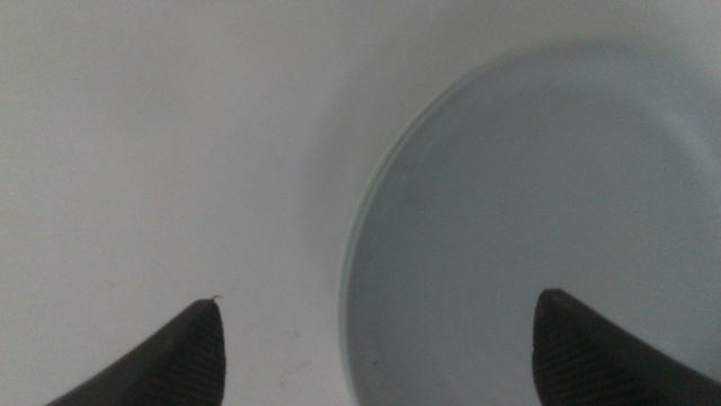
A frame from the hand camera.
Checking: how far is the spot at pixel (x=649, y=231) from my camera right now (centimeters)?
22.0
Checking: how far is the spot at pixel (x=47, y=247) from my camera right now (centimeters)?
17.1
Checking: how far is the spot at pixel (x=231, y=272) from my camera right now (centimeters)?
18.3
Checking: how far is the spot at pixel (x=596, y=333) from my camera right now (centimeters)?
9.3
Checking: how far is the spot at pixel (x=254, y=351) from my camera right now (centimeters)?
18.6
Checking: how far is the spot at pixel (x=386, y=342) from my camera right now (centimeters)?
18.8
